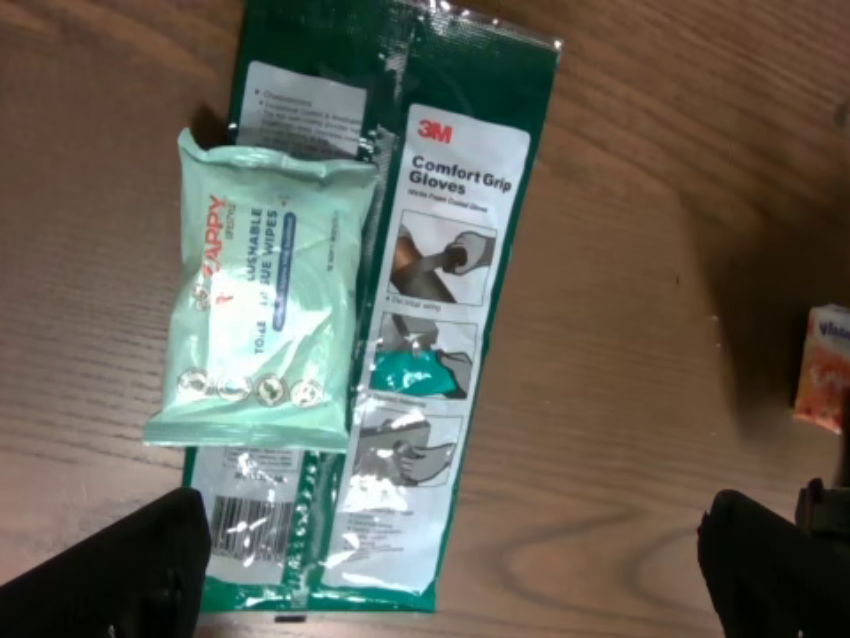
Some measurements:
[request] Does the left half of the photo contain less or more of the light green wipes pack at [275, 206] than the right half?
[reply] more
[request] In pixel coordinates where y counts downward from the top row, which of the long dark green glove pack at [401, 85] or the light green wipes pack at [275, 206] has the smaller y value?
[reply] the long dark green glove pack
